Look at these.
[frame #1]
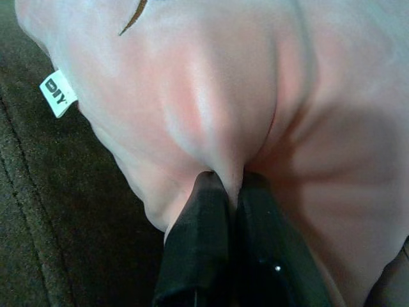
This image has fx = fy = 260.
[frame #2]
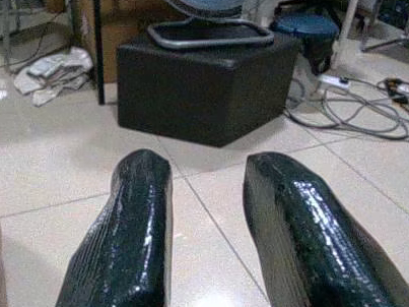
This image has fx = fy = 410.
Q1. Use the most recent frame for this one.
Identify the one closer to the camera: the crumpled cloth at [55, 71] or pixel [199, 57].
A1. pixel [199, 57]

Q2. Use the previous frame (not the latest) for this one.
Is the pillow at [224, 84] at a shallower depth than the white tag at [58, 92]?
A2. yes

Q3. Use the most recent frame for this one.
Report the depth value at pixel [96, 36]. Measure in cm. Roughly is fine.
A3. 130 centimetres

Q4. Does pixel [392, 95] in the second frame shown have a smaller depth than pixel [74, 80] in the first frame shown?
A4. no

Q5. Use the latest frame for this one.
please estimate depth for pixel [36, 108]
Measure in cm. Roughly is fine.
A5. 136 centimetres

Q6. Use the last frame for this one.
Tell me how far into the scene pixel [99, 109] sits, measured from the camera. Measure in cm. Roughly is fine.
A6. 139 centimetres

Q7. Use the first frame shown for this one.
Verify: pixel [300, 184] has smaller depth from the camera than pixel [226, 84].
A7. no

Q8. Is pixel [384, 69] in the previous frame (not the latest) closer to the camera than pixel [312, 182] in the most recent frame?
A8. no

